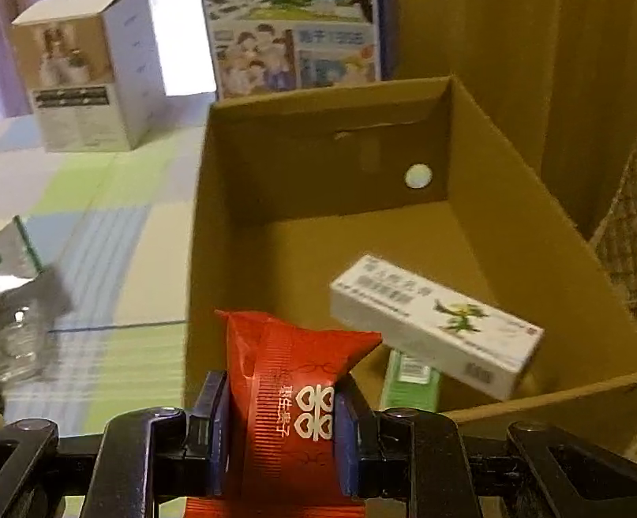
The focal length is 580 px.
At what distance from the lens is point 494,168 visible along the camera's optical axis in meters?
0.413

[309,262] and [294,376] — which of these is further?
[309,262]

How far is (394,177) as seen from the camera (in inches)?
20.71

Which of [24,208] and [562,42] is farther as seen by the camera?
[562,42]

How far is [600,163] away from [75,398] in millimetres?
893

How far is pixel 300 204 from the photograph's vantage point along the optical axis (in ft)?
1.743

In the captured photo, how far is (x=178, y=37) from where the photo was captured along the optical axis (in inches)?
58.80

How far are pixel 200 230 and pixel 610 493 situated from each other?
0.302m

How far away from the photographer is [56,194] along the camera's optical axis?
61.4 cm

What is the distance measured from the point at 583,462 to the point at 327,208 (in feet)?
1.525

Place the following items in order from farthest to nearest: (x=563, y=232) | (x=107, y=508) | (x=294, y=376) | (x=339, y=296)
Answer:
(x=339, y=296)
(x=563, y=232)
(x=294, y=376)
(x=107, y=508)

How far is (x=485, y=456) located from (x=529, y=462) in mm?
11

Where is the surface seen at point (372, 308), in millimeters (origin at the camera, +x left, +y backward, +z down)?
(-31, -338, 28)

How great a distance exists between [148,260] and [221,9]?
0.322 m

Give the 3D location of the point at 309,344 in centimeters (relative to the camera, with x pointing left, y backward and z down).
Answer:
(0.2, -14.3, 2.1)

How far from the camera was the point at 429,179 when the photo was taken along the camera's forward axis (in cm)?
53.5

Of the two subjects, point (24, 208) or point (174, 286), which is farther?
point (24, 208)

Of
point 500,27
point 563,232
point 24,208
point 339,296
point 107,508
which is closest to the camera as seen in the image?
point 107,508

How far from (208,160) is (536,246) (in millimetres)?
234

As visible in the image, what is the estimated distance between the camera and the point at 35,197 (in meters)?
0.613

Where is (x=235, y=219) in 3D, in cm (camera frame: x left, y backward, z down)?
(7.4, -53.1, -3.5)

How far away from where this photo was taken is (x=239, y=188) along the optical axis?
0.515 metres

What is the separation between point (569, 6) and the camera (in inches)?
29.74
